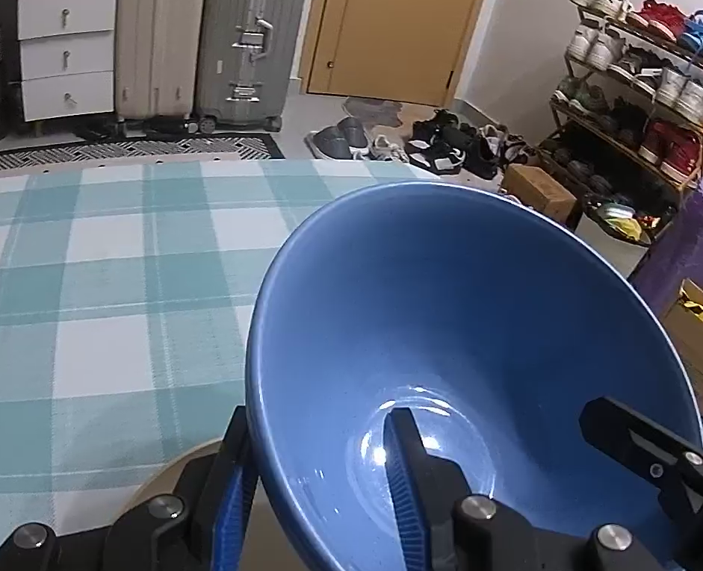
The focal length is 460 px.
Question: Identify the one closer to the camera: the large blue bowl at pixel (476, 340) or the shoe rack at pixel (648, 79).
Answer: It's the large blue bowl.

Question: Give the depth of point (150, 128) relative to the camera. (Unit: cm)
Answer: It's roughly 183.3 cm from the lens.

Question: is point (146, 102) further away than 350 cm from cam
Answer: no

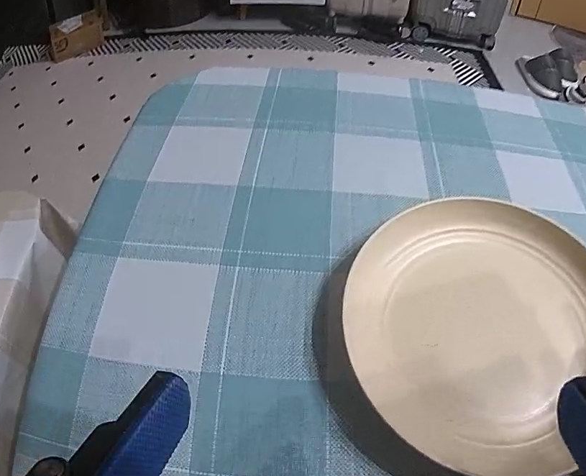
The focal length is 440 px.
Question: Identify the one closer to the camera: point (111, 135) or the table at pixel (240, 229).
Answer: It's the table at pixel (240, 229).

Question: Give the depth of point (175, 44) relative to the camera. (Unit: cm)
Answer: It's roughly 168.1 cm from the lens.

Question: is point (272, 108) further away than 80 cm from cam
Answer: no

